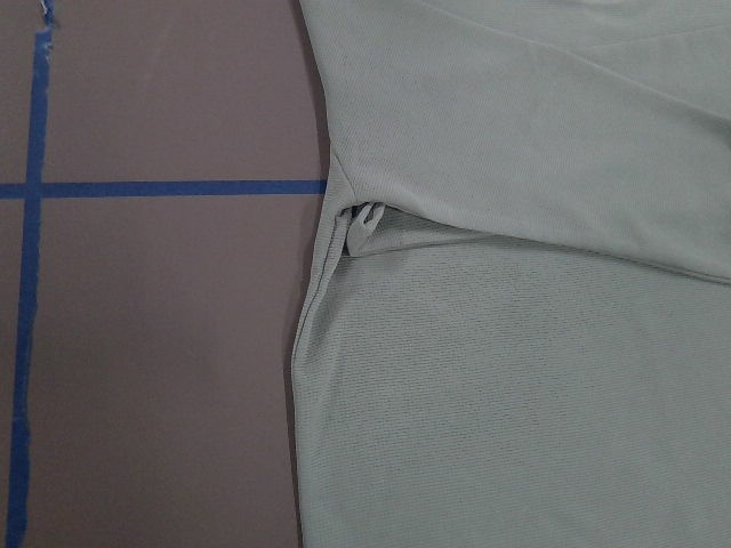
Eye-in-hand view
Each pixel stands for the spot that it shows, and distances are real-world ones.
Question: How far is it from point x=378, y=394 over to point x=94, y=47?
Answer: ~29.7 cm

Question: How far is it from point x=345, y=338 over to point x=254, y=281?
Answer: ~6.8 cm

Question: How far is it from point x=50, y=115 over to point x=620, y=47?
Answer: ~43.3 cm

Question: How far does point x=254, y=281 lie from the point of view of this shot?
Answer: 33.6 cm.

